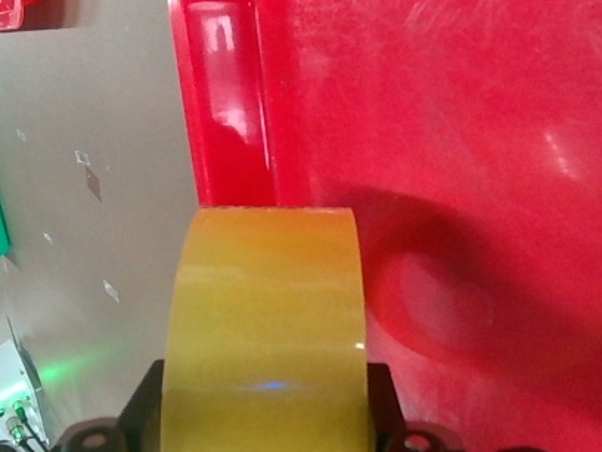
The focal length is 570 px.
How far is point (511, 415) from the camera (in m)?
0.19
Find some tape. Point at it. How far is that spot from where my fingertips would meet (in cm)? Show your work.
Where the fingertips would meet: pixel (274, 393), depth ~ 16.4 cm
Tape: pixel (264, 408), depth ~ 13.4 cm
Forward = object depth - fingertip depth = 13.4 - 16.4 = -3.0 cm
Right of the fingertips ~ 0.0 cm
Down from the fingertips ~ -0.7 cm
Total distance = sqrt(forward**2 + right**2 + down**2) = sqrt((-3.0)**2 + 0.0**2 + (-0.7)**2) = 3.1 cm
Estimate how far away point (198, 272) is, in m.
0.15
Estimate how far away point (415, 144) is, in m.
0.19
